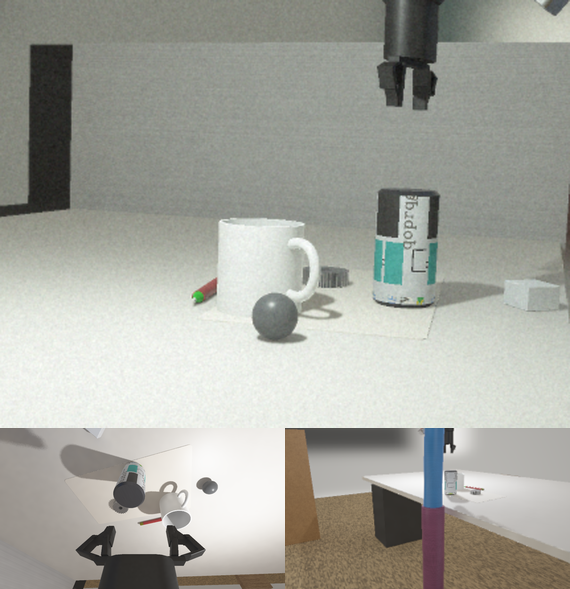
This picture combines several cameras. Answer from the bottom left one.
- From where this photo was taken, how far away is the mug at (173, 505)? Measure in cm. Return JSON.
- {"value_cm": 30.3}
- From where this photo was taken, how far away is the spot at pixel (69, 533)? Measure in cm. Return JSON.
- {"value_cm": 51.6}
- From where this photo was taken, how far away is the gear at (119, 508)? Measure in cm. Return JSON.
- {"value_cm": 38.3}
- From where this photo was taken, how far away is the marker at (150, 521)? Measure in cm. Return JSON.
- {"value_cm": 43.1}
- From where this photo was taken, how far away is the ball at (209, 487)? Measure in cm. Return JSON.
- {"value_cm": 29.9}
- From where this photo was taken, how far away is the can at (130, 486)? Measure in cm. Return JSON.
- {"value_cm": 20.4}
